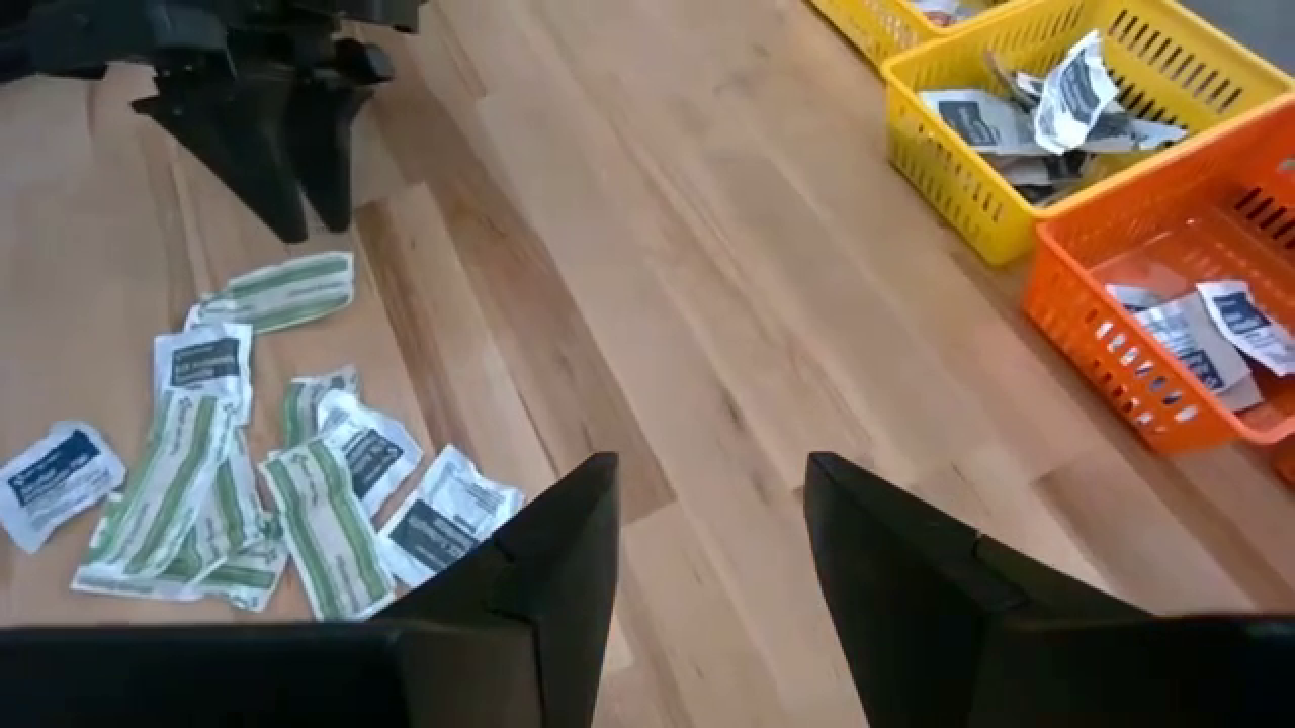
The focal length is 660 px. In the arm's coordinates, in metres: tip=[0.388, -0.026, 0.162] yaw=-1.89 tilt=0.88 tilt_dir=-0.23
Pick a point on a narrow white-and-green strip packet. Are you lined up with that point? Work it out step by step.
Narrow white-and-green strip packet: at (349, 583)
Where the gripper would land, going straight down: (730, 624)
Gap right in the image ~ -0.157 m
Gap up in the image ~ 0.016 m
Image right, in the arm's axes = (cos(yaw), sin(yaw)) = (cos(-1.89), sin(-1.89)) = (-0.314, -0.949)
Image up, in the arm's axes = (-sin(yaw), cos(yaw)) = (0.949, -0.314)
Move = gap right * image right + gap up * image up = -0.157 * (-0.314, -0.949) + 0.016 * (0.949, -0.314) = (0.064, 0.144) m
New position = tip + move = (0.388, -0.026) + (0.064, 0.144) = (0.452, 0.118) m
Length of the move = sqrt(0.064**2 + 0.144**2) = 0.158 m
Lined up (within 0.02 m)? 0.158 >= 0.02, so no
